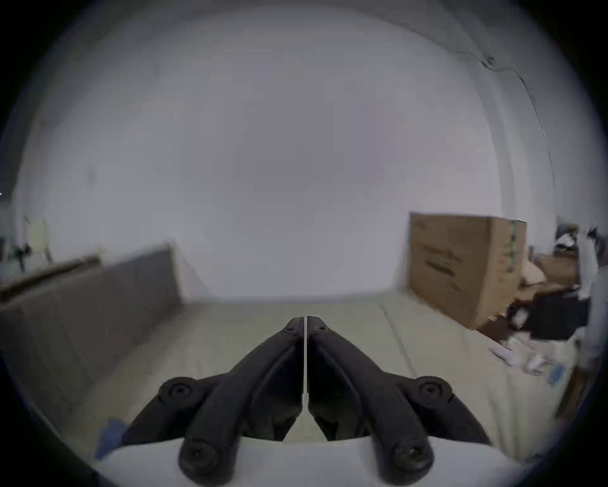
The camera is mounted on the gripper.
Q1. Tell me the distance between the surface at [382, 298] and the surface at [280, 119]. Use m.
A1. 1.210

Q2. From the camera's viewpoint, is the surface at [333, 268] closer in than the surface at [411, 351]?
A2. no

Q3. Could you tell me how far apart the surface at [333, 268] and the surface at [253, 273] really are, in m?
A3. 0.480

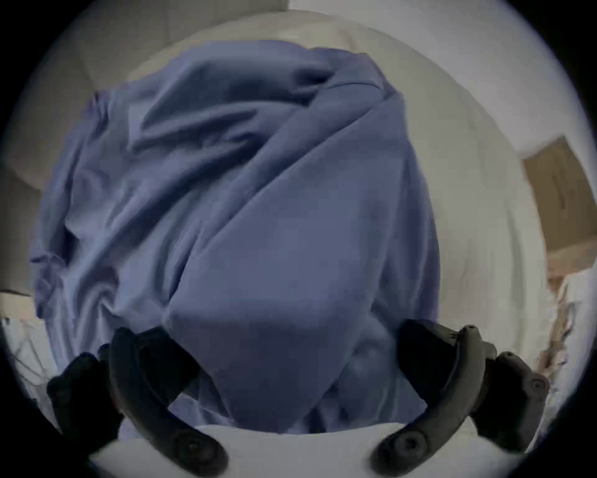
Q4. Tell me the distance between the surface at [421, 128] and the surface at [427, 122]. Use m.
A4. 0.015

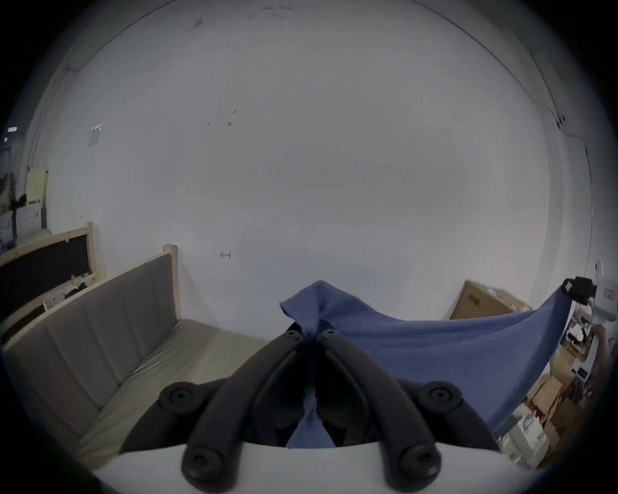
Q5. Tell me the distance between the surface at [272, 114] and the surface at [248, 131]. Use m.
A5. 0.118

